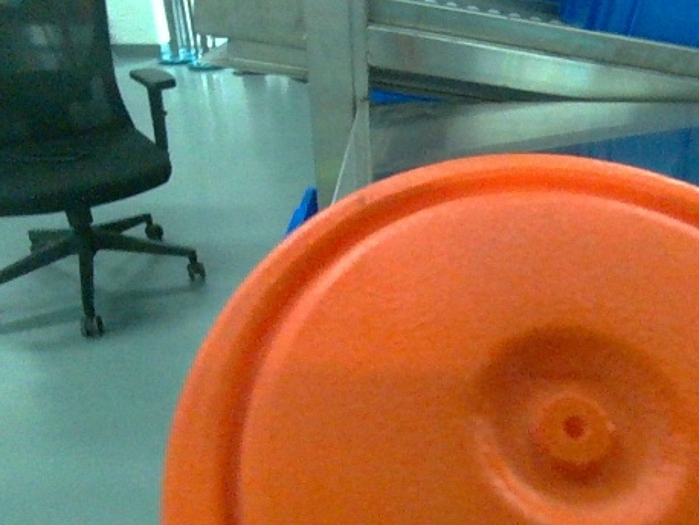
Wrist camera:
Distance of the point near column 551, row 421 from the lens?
6.7 cm
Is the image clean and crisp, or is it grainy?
Grainy and a bit soft
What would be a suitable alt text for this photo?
A round object with a dimpled centre is held close to the camera, with a wheeled chair and a metal frame behind it.
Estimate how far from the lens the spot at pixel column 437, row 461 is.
6.7 cm
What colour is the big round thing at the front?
Bright orange
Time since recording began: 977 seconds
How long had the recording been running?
977 seconds
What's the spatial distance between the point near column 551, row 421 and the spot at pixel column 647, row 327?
1.6 cm
